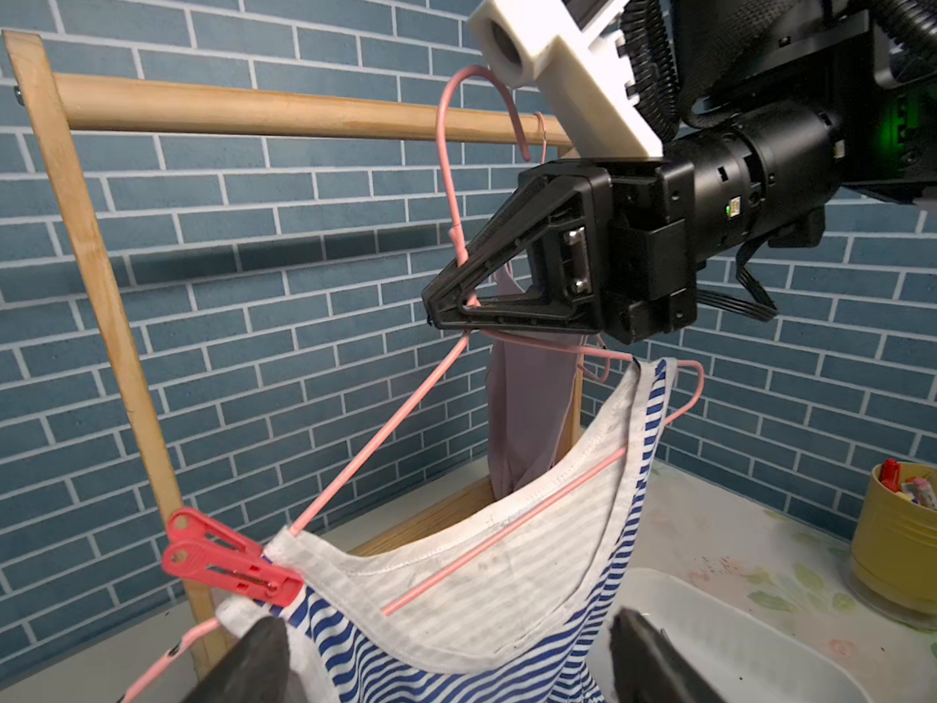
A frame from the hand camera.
(1) How far away is the red clothespin seen at (215, 557) from the hand's fingertips? [m]
Solution: 0.107
